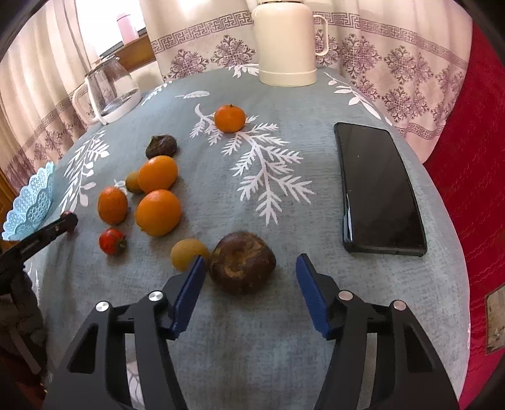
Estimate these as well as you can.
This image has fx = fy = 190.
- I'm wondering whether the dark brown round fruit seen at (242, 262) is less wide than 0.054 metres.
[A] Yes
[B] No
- A
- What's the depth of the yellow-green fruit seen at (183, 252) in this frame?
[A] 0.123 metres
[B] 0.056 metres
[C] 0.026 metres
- A
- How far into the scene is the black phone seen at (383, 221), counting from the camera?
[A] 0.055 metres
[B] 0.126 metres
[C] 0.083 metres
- B
